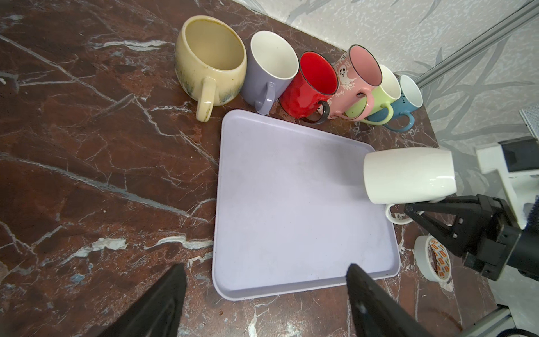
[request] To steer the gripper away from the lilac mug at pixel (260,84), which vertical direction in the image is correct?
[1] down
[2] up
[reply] [1] down
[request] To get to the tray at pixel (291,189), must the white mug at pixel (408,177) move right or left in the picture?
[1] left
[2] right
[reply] [1] left
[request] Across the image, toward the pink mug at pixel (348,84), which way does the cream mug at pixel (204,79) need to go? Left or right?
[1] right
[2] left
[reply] [1] right
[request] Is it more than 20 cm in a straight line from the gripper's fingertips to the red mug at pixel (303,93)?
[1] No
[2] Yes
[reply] [2] Yes
